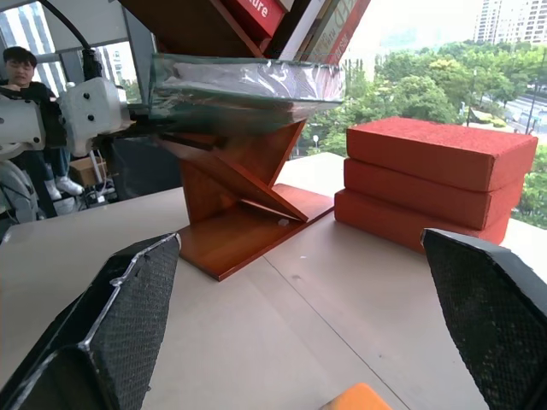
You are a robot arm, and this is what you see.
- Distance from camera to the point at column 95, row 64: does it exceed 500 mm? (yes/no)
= no
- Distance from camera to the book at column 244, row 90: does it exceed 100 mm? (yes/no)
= yes
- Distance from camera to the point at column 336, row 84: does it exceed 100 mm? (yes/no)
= yes
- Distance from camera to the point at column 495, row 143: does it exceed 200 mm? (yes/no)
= yes
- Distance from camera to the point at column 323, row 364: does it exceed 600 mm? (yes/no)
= no
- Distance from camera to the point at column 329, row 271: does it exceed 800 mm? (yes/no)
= no
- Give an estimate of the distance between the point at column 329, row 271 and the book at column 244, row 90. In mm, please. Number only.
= 259
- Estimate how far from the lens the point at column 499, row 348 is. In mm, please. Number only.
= 67
